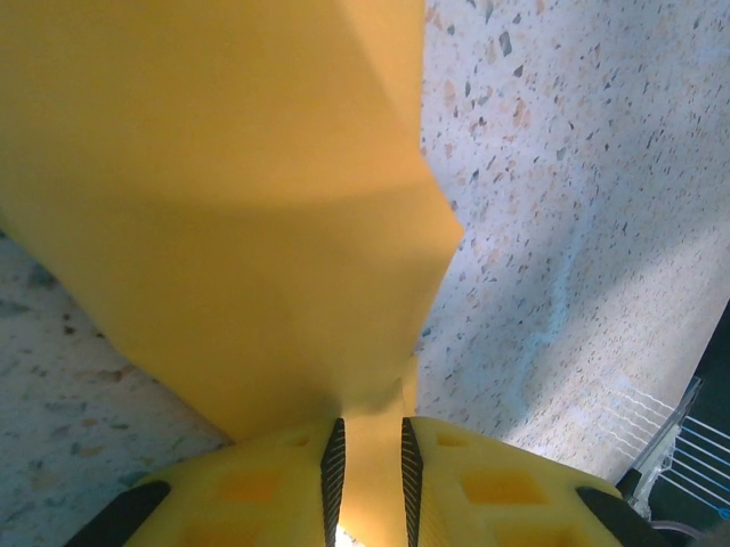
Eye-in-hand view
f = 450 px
**Question:** Please tell me the depth of the spot at pixel <479, 235> as seen from the camera.
**Answer:** 10.3 centimeters

**Question:** Which is the far one, the spot at pixel <654, 277> or the spot at pixel <570, 253>?
**Answer:** the spot at pixel <654, 277>

**Question:** If you stretched a string from the spot at pixel <34, 203> straight to the spot at pixel <546, 130>, how long would it be?
**Answer:** 10.2 centimeters

**Question:** In this picture, how far from the camera is the spot at pixel <724, 149>?
**Answer:** 22.3 centimeters

**Question:** Work out how far the spot at pixel <34, 203> is from the camera's viewpoint.
**Answer:** 4.5 centimeters

